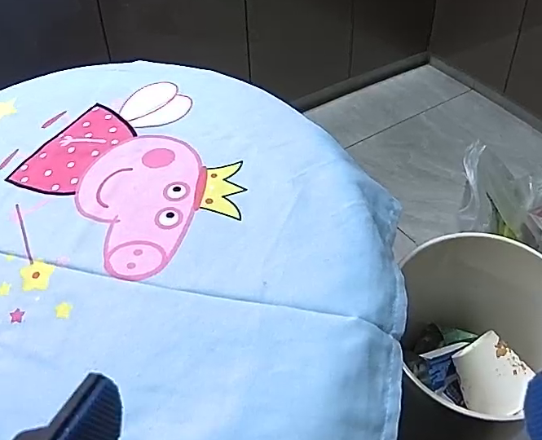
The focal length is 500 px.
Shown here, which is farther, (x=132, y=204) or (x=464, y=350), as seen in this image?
(x=464, y=350)

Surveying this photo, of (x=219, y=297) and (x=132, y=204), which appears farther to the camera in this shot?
(x=132, y=204)

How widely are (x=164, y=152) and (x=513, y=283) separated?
0.36 meters

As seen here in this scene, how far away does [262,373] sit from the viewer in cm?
27.7

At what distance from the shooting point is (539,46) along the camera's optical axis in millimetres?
1192

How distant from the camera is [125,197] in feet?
1.28

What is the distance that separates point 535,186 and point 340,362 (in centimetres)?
94.2

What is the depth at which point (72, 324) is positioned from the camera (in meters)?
0.31

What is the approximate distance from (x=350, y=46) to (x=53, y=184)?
3.735 ft

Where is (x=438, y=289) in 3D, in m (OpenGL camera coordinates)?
(0.176, -0.073, -0.504)

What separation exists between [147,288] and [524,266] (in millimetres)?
356

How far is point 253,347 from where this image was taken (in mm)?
290

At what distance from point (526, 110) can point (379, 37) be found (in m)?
0.50

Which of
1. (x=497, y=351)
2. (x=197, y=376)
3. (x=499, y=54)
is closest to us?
(x=197, y=376)

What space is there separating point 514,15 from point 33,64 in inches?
48.42

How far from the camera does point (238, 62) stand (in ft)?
3.89

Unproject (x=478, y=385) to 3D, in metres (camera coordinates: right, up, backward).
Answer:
(0.202, -0.163, -0.445)

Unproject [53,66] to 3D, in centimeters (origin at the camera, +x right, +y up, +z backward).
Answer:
(-44.6, 30.9, -91.6)

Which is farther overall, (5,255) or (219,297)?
(5,255)

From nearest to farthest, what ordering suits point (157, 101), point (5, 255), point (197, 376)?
point (197, 376) < point (5, 255) < point (157, 101)

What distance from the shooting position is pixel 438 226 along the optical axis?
110.4cm

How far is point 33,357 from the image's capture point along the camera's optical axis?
0.962ft

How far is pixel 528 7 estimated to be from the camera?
45.68 inches
